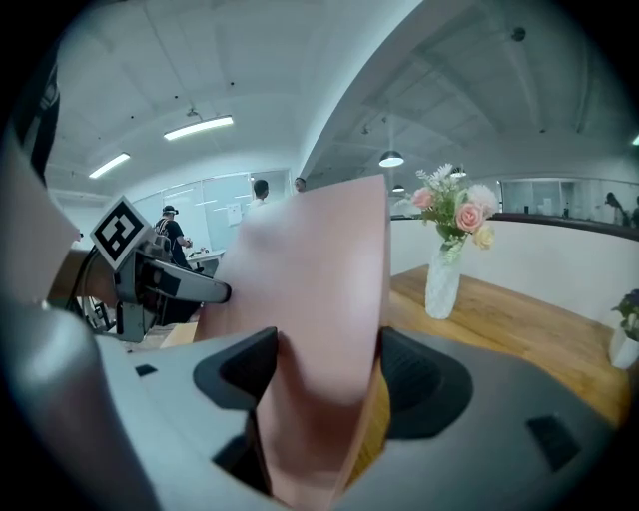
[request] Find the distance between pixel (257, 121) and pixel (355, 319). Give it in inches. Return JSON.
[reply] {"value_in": 162.5}
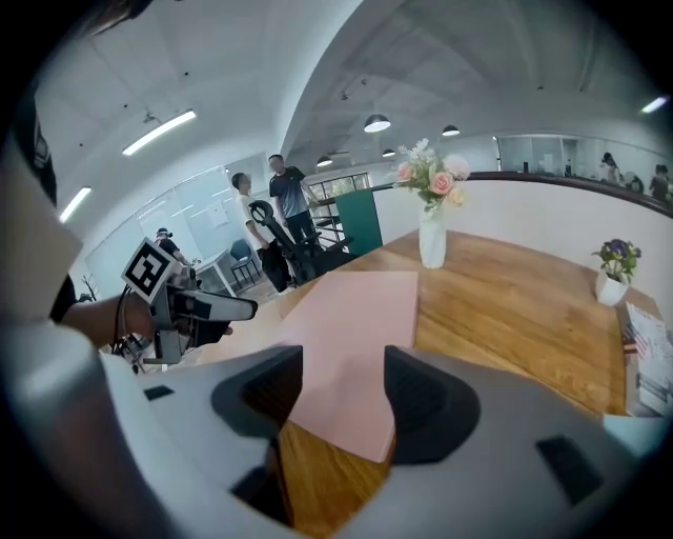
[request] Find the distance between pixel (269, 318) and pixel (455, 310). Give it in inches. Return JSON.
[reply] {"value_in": 18.2}
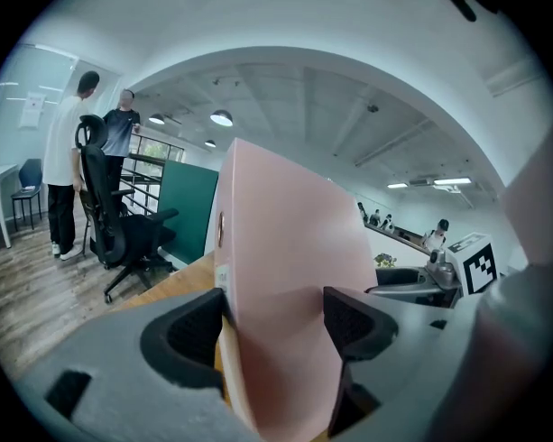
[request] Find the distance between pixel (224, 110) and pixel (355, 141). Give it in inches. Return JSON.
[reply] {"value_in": 159.4}
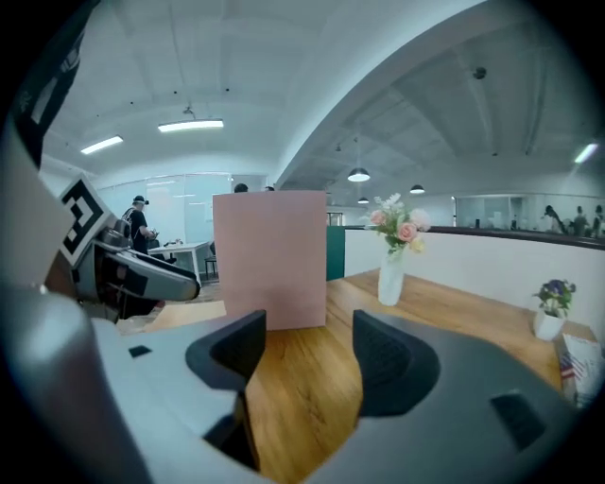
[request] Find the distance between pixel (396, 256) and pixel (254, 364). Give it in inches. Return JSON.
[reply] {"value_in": 15.3}
